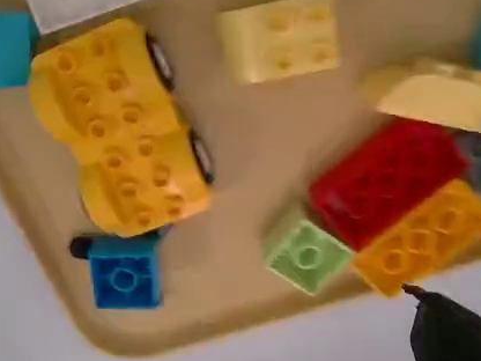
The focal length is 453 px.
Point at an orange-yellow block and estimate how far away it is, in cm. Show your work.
Pixel: (424, 237)
Edge pixels: (368, 284), (480, 200)
Size in pixels = √((480 − 368)² + (284 − 200)²) = 140 px
Physical size ≈ 6.5 cm
Distance = focal length × physical size / size in pixels = 453 × 6.5 / 140 = 21.0 cm
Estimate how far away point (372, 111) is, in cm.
21.6
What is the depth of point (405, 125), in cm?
20.1
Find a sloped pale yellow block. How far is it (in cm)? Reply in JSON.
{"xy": [438, 99], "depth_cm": 18.2}
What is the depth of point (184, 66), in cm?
21.3
